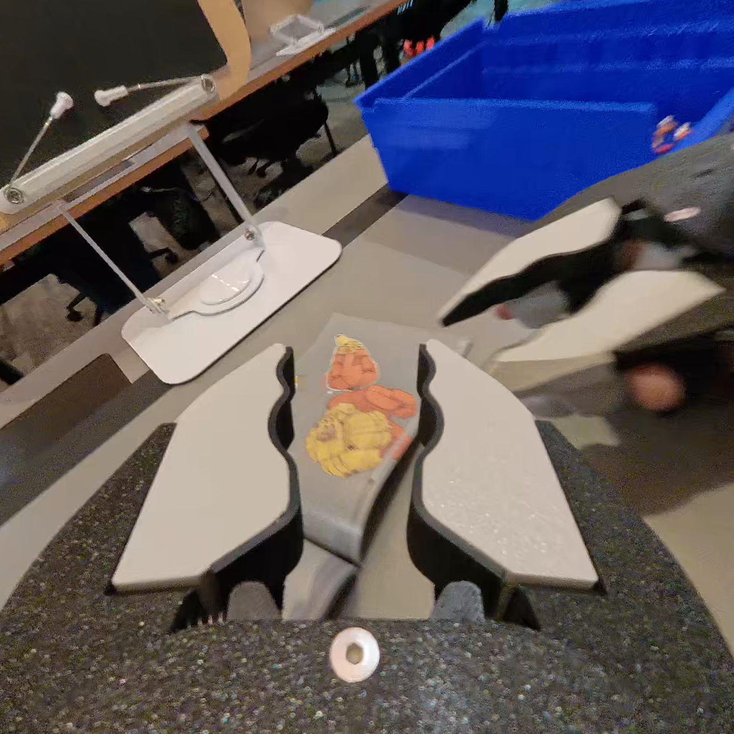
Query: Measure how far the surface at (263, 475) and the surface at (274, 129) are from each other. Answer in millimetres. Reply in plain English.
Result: It comes to 2267 millimeters.
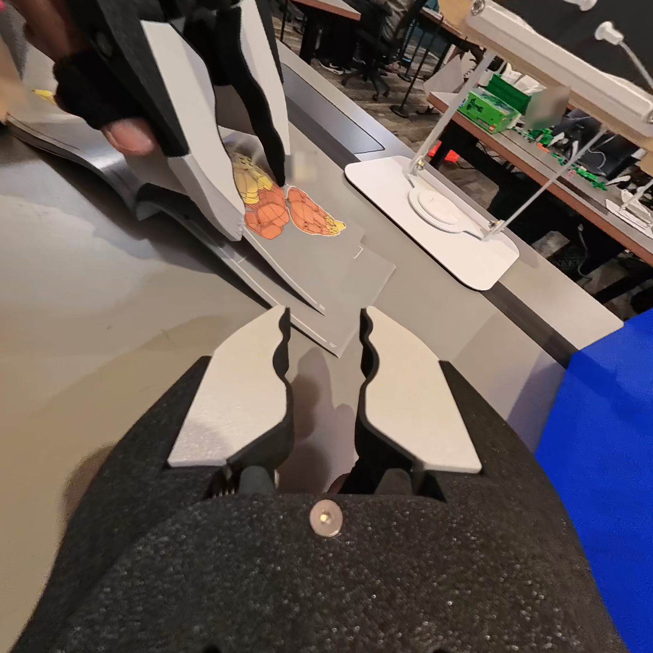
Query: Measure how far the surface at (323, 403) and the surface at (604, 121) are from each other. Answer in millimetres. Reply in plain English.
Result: It comes to 364 millimeters.
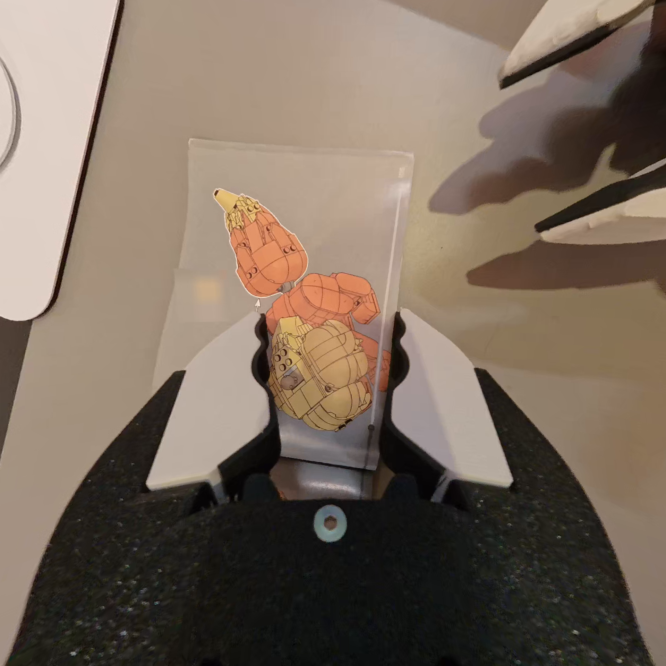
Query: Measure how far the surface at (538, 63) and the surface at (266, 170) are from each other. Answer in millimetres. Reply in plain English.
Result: It comes to 125 millimeters.
